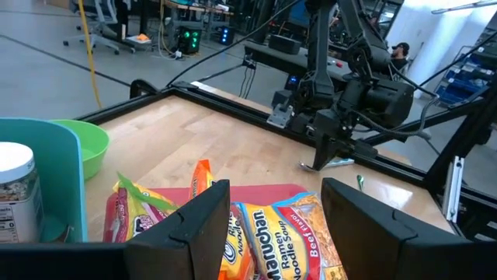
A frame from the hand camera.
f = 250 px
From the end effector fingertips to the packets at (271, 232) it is 0.178 m.
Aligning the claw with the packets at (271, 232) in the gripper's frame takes 0.012 m right and 0.128 m down.
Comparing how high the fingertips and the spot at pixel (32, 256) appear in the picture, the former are higher.
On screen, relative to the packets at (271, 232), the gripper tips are higher.
